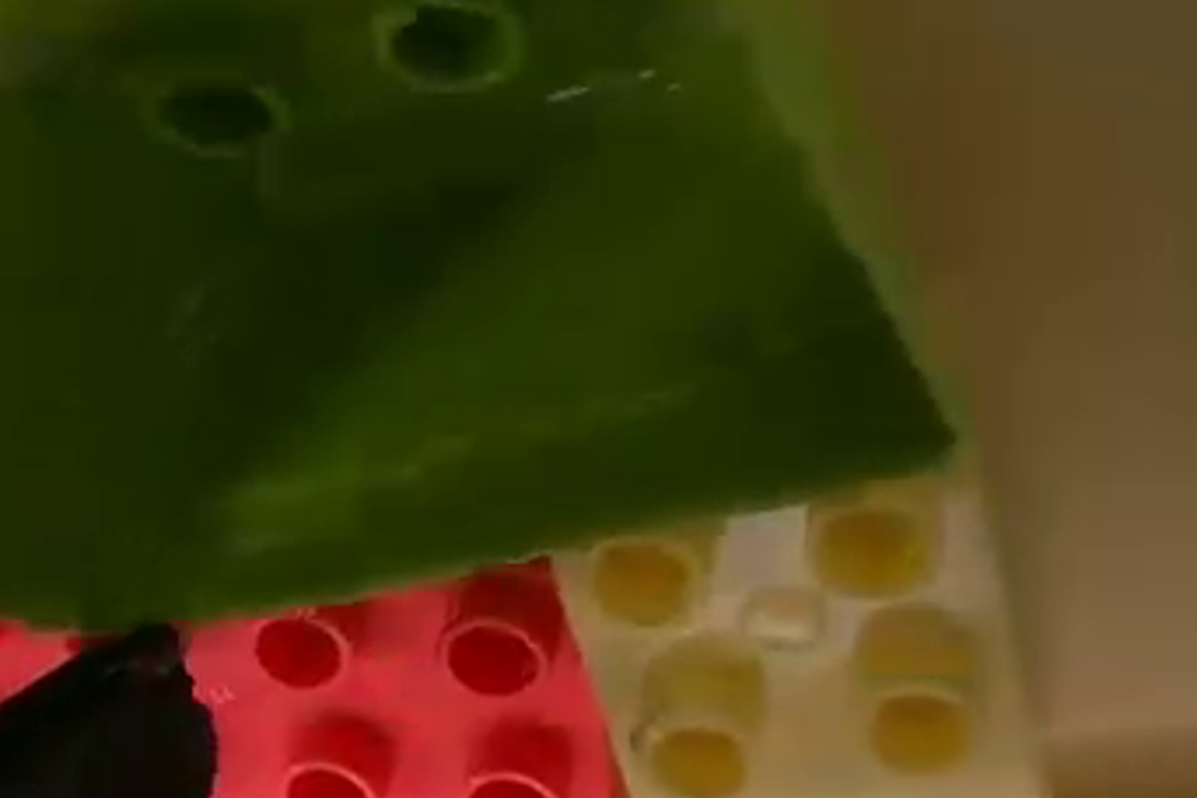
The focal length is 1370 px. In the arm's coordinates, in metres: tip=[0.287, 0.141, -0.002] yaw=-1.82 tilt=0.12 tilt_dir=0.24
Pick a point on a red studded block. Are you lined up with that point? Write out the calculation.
Red studded block: at (390, 691)
Spot straight below the gripper: (739, 627)
Gap right in the picture ≈ -0.030 m
Gap up in the picture ≈ -0.014 m
Picture right, in the arm's axes = (cos(yaw), sin(yaw)) = (cos(-1.82), sin(-1.82)) = (-0.247, -0.969)
Picture up, in the arm's axes = (-sin(yaw), cos(yaw)) = (0.969, -0.247)
Move = gap right · picture right + gap up · picture up = -0.030 · (-0.247, -0.969) + (-0.014) · (0.969, -0.247) = (-0.006, 0.033) m
New position = tip + move = (0.287, 0.141) + (-0.006, 0.033) = (0.281, 0.174) m
Length of the move = √((-0.006)² + 0.033²) = 0.034 m
Lined up (within 0.02 m)? 0.034 ≥ 0.02, so no
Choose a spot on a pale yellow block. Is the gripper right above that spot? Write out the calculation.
Pale yellow block: at (799, 666)
Spot straight below the gripper: (739, 627)
Gap right in the picture ≈ 0.005 m
Gap up in the picture ≈ -0.004 m
Picture right, in the arm's axes = (cos(yaw), sin(yaw)) = (cos(-1.82), sin(-1.82)) = (-0.247, -0.969)
Picture up, in the arm's axes = (-sin(yaw), cos(yaw)) = (0.969, -0.247)
Move = gap right · picture right + gap up · picture up = 0.005 · (-0.247, -0.969) + (-0.004) · (0.969, -0.247) = (-0.005, -0.004) m
New position = tip + move = (0.287, 0.141) + (-0.005, -0.004) = (0.282, 0.137) m
Length of the move = √((-0.005)² + (-0.004)²) = 0.006 m
Lined up (within 0.02 m)? 0.006 < 0.02, so yes
